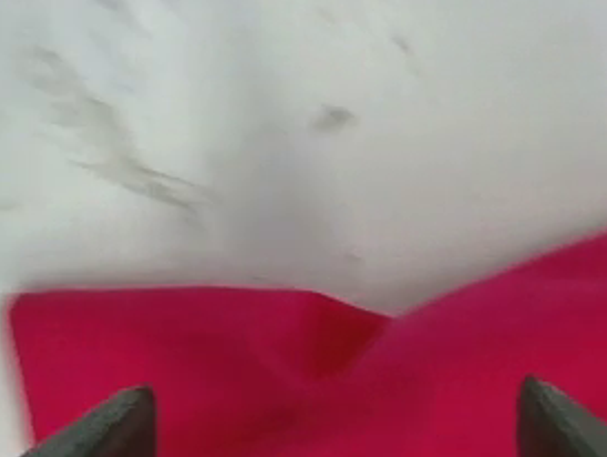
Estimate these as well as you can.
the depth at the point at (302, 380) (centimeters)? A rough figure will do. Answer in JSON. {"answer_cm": 23}
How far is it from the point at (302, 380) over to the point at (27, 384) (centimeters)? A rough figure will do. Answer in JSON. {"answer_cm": 8}
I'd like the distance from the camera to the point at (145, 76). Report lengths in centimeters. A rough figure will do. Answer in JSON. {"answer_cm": 24}
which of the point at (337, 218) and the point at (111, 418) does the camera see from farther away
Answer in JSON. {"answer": "point at (337, 218)"}
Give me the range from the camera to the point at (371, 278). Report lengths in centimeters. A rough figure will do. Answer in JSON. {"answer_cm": 23}
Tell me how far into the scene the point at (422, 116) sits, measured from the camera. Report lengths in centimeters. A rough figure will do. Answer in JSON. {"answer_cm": 23}
